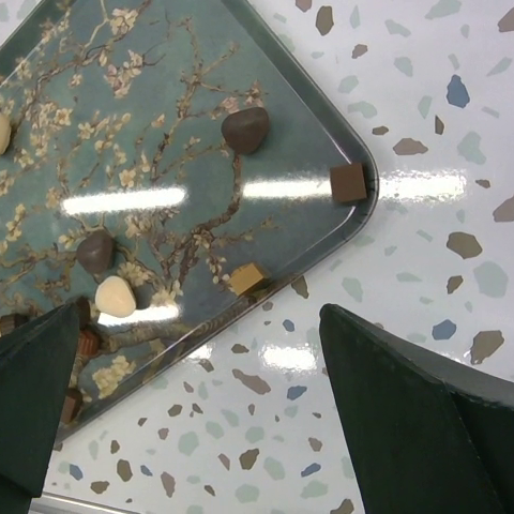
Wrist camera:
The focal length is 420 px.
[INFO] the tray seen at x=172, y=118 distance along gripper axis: 0.214 m
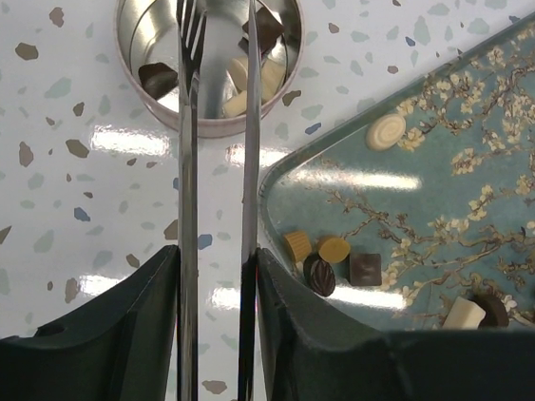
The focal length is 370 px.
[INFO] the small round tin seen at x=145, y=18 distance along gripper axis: 0.233 m
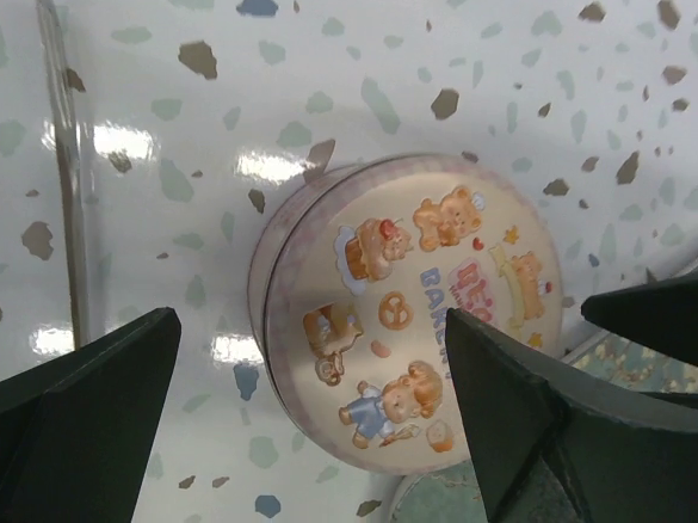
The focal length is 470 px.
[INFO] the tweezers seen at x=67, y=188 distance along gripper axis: 0.074 m
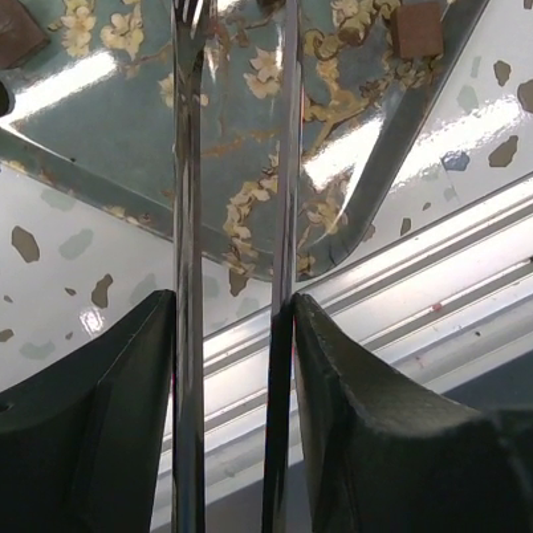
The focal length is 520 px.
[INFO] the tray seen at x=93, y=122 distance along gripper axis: 0.126 m
